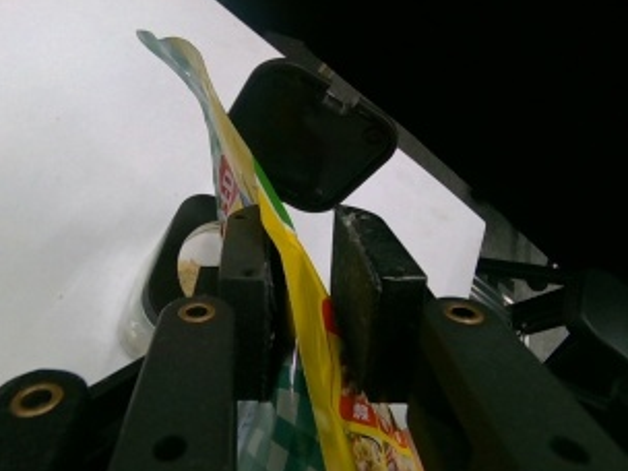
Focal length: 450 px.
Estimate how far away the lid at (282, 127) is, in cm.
21.2
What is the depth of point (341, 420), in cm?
8.6
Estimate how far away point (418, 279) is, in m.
0.08
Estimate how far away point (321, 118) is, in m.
0.20
